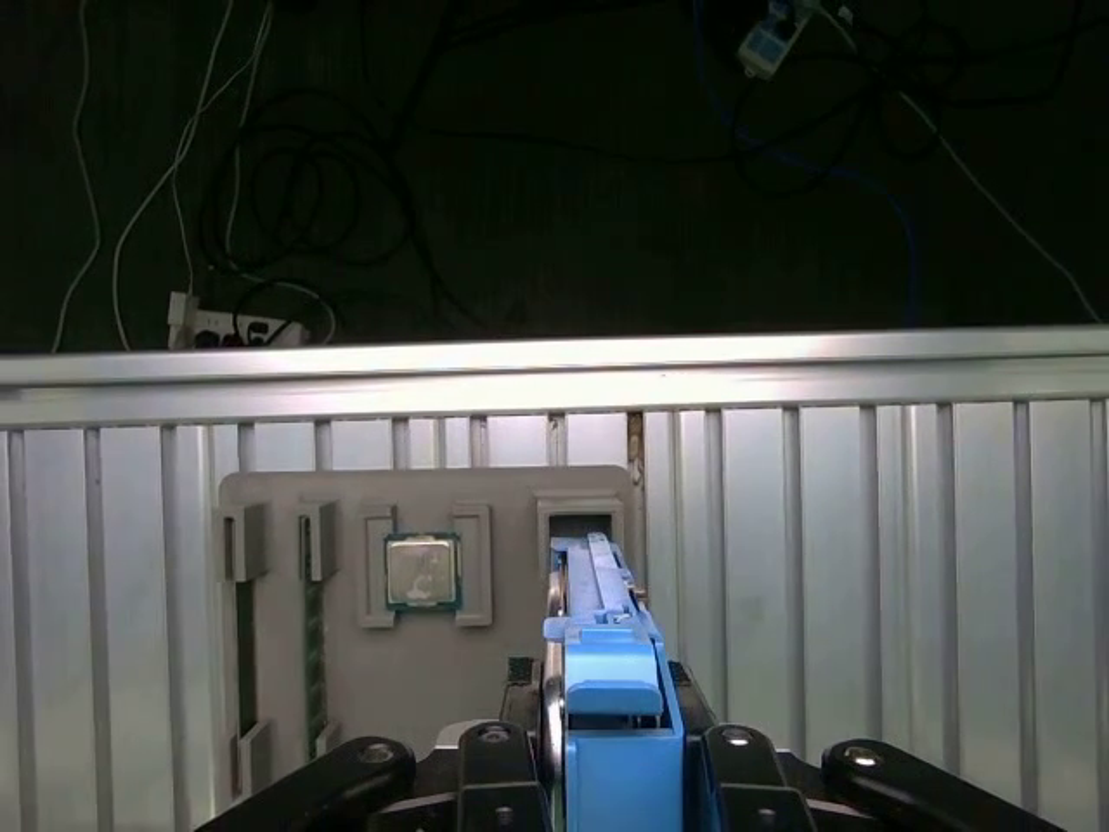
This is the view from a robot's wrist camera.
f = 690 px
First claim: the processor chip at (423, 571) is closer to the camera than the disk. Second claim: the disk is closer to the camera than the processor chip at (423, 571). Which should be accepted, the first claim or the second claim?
The second claim
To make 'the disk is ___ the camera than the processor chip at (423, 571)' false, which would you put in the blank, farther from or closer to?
Farther from
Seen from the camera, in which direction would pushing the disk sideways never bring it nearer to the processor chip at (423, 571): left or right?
Right
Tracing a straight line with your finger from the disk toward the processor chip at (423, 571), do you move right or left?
Left
